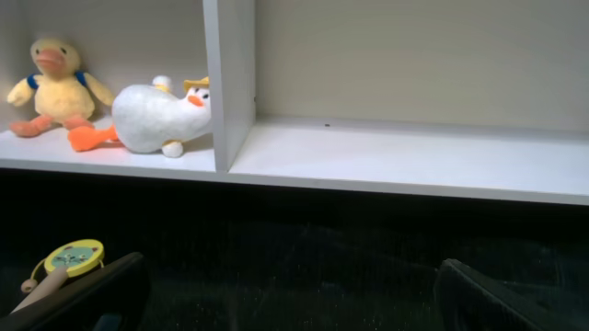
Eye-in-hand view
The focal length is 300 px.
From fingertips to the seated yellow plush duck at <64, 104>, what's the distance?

42.0 cm

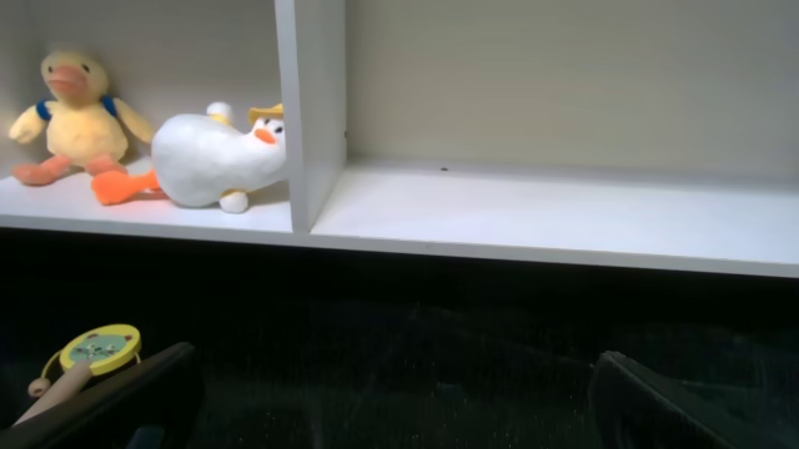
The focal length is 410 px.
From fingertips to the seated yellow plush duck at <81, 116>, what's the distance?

42.9 cm

